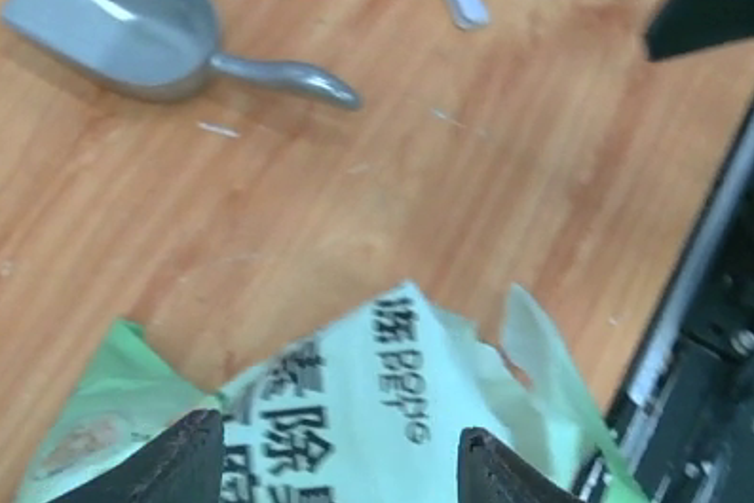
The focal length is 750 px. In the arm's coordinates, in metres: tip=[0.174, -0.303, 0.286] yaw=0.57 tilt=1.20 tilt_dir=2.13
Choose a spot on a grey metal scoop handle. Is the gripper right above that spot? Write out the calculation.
Grey metal scoop handle: at (297, 78)
Going straight down, the gripper lands at: (332, 501)
Error right in the picture ≈ -0.025 m
Error up in the picture ≈ 0.255 m
Picture right, in the arm's axes = (cos(yaw), sin(yaw)) = (cos(0.57), sin(0.57)) = (0.842, 0.540)
Picture up, in the arm's axes = (-sin(yaw), cos(yaw)) = (-0.540, 0.842)
Move = error right × picture right + error up × picture up = -0.025 × (0.842, 0.540) + 0.255 × (-0.540, 0.842) = (-0.159, 0.201) m
New position = tip + move = (0.174, -0.303) + (-0.159, 0.201) = (0.015, -0.102) m
Distance to move = √((-0.159)² + 0.201²) = 0.256 m
Lined up (within 0.02 m)? 0.256 ≥ 0.02, so no
